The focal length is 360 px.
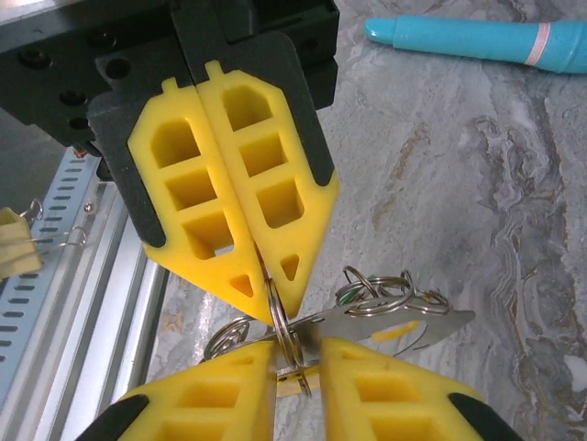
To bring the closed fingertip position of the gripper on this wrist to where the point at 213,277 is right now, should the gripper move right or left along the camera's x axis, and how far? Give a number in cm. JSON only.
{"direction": "left", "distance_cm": 2.1}

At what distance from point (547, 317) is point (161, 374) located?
0.274 metres

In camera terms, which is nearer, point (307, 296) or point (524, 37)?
point (307, 296)

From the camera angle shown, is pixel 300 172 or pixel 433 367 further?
pixel 433 367

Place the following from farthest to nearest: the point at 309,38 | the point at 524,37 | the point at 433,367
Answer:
the point at 524,37
the point at 433,367
the point at 309,38

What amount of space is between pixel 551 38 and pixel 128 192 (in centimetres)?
40.3

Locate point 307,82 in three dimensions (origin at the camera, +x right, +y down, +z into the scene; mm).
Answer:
(5, -52, 133)

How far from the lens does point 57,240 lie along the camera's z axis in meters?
0.311

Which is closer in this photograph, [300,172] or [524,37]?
[300,172]

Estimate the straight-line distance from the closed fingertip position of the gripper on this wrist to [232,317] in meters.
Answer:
0.184

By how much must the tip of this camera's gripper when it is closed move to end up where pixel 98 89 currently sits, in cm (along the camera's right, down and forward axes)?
(-5.6, -7.2, 0.7)

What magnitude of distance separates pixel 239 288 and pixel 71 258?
0.276 meters

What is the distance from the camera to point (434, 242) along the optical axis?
28.2 centimetres

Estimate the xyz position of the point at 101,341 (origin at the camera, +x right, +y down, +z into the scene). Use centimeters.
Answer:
(-14.6, 9.1, 26.8)

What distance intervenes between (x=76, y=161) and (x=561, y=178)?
1.472ft

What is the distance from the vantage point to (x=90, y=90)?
0.326ft

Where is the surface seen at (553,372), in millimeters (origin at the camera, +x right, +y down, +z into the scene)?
(169, 99, 231)

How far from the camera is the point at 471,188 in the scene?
30.2cm

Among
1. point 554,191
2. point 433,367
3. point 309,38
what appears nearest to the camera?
point 309,38

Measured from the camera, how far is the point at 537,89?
0.348m

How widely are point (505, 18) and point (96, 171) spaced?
47.2 cm

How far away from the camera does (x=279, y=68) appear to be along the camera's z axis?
0.289 ft

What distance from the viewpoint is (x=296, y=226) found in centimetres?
9.0

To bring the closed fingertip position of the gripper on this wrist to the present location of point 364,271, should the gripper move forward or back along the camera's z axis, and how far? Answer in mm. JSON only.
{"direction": "forward", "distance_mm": 182}

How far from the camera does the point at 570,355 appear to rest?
0.235 m

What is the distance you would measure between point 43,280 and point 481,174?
15.02 inches

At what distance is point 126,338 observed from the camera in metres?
0.267
